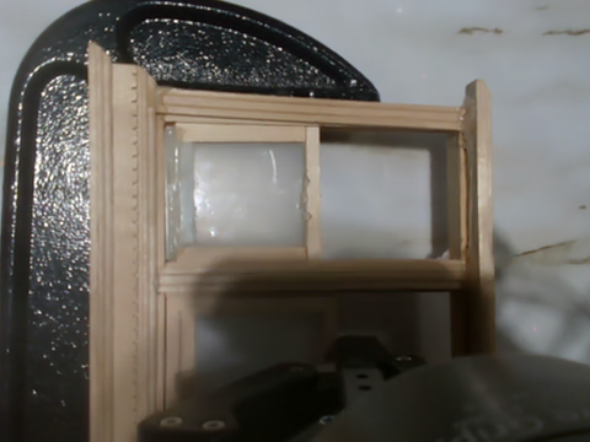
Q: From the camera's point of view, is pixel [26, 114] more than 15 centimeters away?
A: yes
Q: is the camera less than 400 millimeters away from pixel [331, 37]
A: yes
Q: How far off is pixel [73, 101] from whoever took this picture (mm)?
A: roughly 203 millimeters
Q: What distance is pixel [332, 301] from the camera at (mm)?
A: roughly 218 millimeters
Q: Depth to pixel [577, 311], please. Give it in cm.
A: roughly 27.3 centimeters
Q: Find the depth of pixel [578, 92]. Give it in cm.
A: roughly 27.7 centimeters
